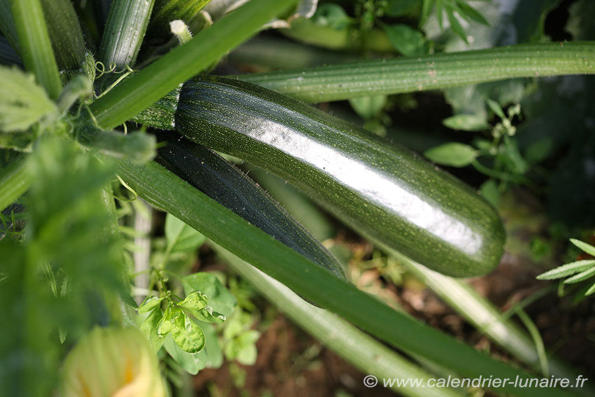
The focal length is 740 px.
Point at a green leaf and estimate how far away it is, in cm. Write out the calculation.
Location: (451, 154)
Edges: (423, 154), (476, 155)
Apparent size = √((476 − 423)² + (155 − 154)²) = 53 px
Real size ≈ 3.4 cm
Distance from the camera = focal length × real size / apparent size = 740 × 3.4 / 53 = 47.5 cm
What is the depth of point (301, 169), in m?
0.379
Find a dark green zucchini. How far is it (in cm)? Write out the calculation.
Location: (348, 173)
Edges: (182, 87), (501, 252)
Apparent size = √((501 − 182)² + (252 − 87)²) = 359 px
Real size ≈ 18.7 cm
Distance from the camera = focal length × real size / apparent size = 740 × 18.7 / 359 = 38.5 cm
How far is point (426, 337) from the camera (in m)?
0.304
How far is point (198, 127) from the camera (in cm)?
37.4
